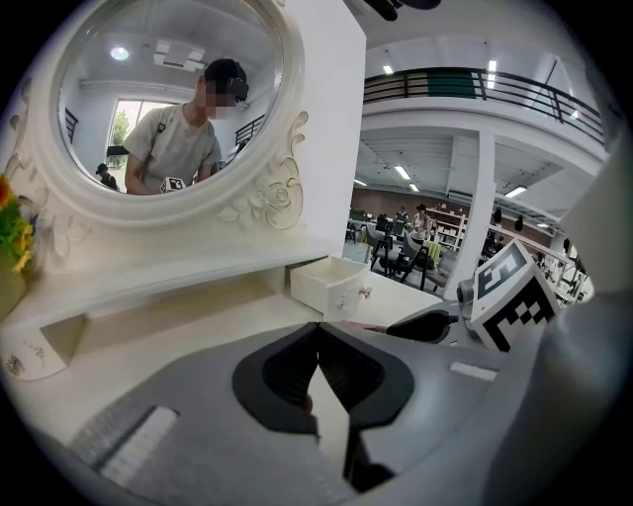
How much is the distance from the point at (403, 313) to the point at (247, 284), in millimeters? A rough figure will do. It's about 336 mm.
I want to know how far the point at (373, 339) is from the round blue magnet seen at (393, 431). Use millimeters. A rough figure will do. I can't see the round blue magnet here.
